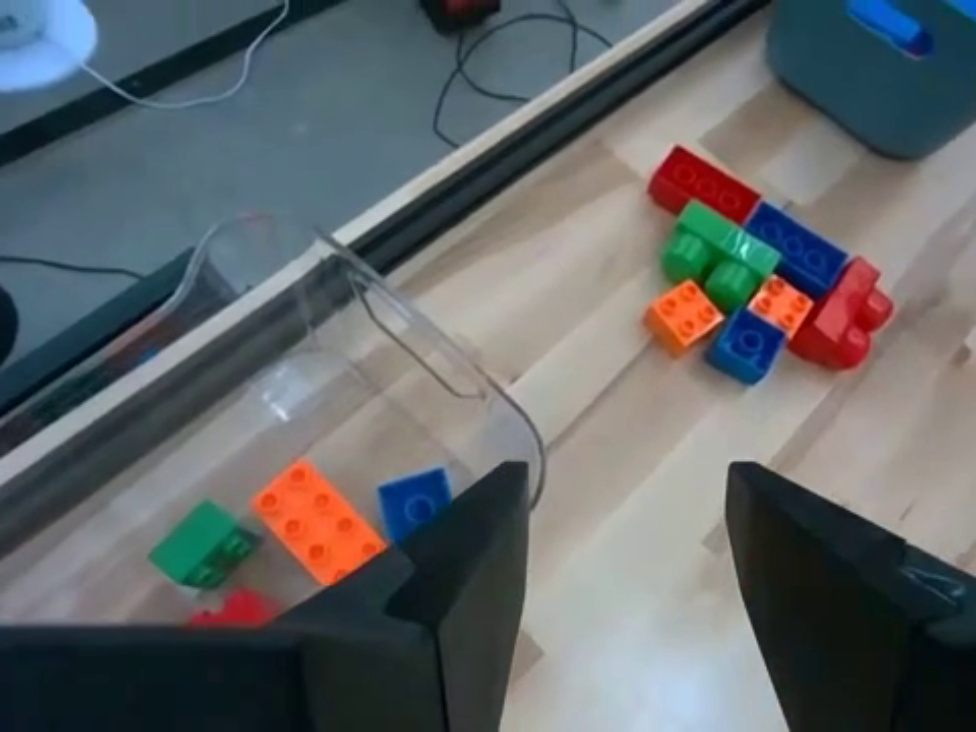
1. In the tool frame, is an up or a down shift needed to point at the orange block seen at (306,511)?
down
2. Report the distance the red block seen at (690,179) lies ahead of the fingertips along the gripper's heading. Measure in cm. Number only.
33.3
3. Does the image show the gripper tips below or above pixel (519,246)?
below
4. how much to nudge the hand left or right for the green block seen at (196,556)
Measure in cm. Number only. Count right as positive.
-16.7
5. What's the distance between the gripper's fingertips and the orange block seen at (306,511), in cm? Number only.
23.5
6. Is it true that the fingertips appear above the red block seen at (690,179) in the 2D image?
no
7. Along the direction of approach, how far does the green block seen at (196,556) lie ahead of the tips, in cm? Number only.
13.2
